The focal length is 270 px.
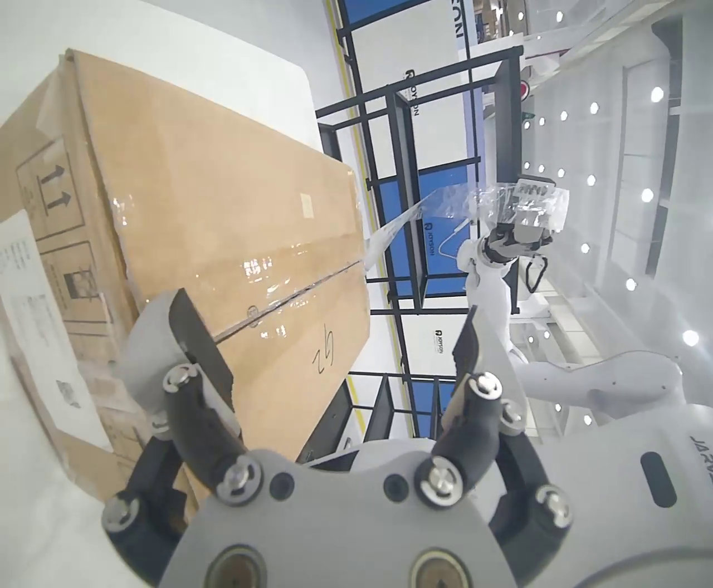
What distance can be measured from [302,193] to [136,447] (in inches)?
7.79

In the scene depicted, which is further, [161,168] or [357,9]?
[357,9]

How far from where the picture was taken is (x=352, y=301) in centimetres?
31.8

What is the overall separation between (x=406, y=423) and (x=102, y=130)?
4.055 m

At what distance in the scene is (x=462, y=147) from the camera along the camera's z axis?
255.2cm

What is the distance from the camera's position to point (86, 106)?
0.082m

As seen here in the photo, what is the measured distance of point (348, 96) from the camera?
2516 mm

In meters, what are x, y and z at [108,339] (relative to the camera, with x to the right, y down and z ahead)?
(-0.097, 0.017, 0.106)

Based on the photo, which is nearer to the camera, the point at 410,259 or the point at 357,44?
the point at 410,259

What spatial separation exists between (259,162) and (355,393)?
2.308 m

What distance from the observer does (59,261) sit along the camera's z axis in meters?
0.106

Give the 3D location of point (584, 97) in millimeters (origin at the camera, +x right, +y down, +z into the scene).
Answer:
(3396, -2803, 3360)

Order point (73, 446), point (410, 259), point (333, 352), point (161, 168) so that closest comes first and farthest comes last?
point (161, 168) → point (73, 446) → point (333, 352) → point (410, 259)

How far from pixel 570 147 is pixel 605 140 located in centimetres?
45.1

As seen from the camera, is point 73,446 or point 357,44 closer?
point 73,446

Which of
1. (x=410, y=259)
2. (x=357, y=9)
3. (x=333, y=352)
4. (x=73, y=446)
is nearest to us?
(x=73, y=446)

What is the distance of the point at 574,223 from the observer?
13.189ft

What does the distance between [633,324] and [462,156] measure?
149.77 inches

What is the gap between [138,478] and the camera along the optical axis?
7.1 cm

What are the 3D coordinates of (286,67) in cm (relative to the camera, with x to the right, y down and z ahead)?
(-10.7, -45.3, 49.9)

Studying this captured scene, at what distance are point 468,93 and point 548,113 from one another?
7.792 ft

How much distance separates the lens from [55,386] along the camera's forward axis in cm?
14.2

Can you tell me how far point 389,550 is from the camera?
4.6 cm
